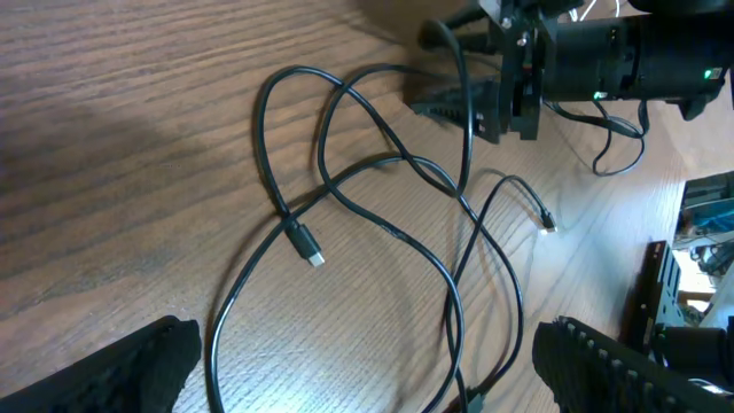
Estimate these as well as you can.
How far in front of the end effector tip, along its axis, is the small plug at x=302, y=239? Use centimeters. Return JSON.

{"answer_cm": 12.4}

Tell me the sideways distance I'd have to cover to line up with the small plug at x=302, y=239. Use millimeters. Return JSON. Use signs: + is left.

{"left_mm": 41}

